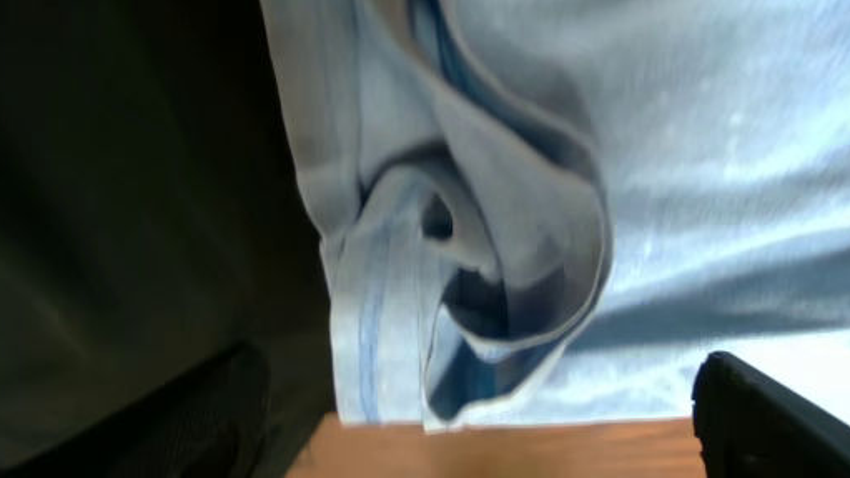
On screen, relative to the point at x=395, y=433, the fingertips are higher.
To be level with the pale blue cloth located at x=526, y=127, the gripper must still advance 48 millimeters.
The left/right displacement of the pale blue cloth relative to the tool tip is 10 millimeters right.
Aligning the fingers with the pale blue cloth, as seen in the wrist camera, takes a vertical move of 28 millimeters up.
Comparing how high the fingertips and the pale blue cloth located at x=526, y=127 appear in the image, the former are lower.
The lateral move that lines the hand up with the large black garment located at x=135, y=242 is 100 millimeters left.
